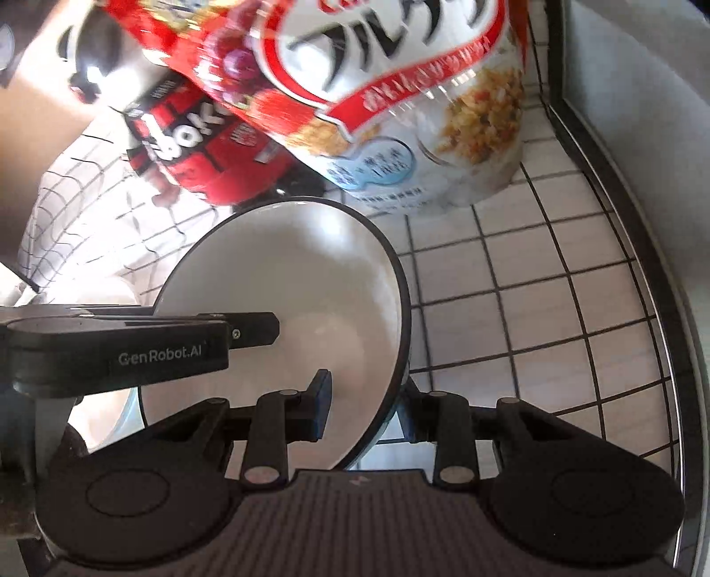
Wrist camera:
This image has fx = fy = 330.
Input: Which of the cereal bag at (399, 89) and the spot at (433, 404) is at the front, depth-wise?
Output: The closer one is the spot at (433, 404).
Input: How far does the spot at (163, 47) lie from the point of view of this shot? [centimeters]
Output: Close to 10.7 cm.
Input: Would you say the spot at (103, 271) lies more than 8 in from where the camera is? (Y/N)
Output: Y
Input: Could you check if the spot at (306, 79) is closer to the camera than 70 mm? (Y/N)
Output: N
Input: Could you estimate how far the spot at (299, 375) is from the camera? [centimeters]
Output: Somewhere near 16.0 cm.
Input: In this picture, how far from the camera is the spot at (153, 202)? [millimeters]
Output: Roughly 217 mm.
